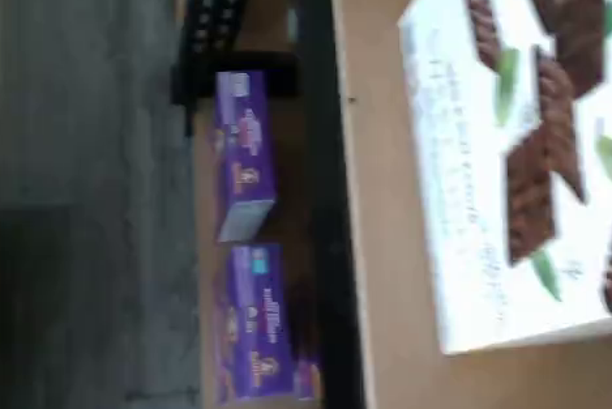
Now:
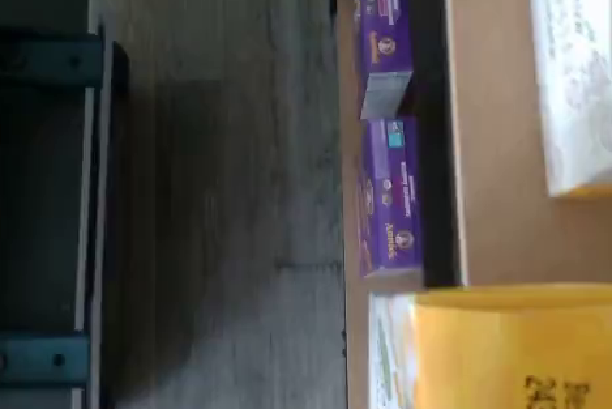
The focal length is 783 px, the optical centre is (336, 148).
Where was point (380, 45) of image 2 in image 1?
[243, 175]
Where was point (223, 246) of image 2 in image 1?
[70, 380]
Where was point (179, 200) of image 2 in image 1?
[22, 332]
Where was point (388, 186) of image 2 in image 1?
[252, 313]
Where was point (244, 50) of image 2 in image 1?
[96, 173]
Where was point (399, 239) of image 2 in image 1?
[265, 367]
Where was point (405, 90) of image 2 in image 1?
[266, 215]
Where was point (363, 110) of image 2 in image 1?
[221, 233]
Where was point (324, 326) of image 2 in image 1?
out of view
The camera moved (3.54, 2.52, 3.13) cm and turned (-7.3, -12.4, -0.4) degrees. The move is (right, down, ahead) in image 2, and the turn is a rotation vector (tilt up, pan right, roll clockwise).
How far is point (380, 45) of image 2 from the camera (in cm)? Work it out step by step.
Match in image 1: (243, 175)
Lens distortion: small
Without the rotation = (243, 175) rotated by (7.3, 12.4, 0.4) degrees = (414, 75)
Parallax in x = 414 - 380 = 34 px
Pixels from centre = 414 - 336 = 78 px
Depth = (focal length · move right - pixels from centre · move ahead) / parallax = (783 · 3.54 - 78 · 3.13) / 34 = (2771.82 - 244.14) / 34 = 2527.68 / 34 = 74.3 cm
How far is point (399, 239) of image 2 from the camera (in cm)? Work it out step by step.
Match in image 1: (265, 367)
Lens distortion: small
Without the rotation = (265, 367) rotated by (7.3, 12.4, 0.4) degrees = (434, 263)
Parallax in x = 434 - 399 = 35 px
Pixels from centre = 434 - 336 = 98 px
Depth = (focal length · move right - pixels from centre · move ahead) / parallax = (783 · 3.54 - 98 · 3.13) / 35 = (2771.82 - 306.74) / 35 = 2465.08 / 35 = 70.4 cm
